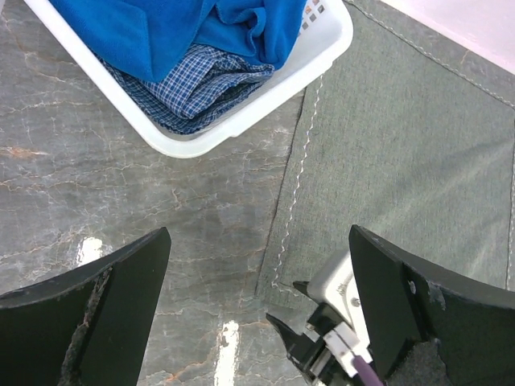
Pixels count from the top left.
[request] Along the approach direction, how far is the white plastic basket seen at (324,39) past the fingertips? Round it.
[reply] 28 cm
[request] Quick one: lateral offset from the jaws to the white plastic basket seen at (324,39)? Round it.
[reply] right: 7 cm
